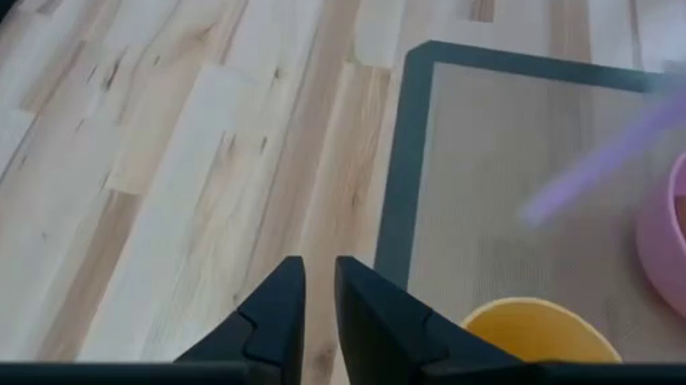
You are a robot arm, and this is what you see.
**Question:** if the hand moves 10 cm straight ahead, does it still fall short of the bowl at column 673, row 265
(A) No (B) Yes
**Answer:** (B) Yes

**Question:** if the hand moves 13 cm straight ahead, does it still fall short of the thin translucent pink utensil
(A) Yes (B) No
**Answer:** (A) Yes

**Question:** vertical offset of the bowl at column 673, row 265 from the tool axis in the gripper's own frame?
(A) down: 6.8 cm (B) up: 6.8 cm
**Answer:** (A) down: 6.8 cm

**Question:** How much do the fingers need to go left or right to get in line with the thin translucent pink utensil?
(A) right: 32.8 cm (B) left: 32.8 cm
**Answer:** (A) right: 32.8 cm

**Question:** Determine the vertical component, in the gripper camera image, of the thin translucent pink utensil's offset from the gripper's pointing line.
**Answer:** up: 0.3 cm

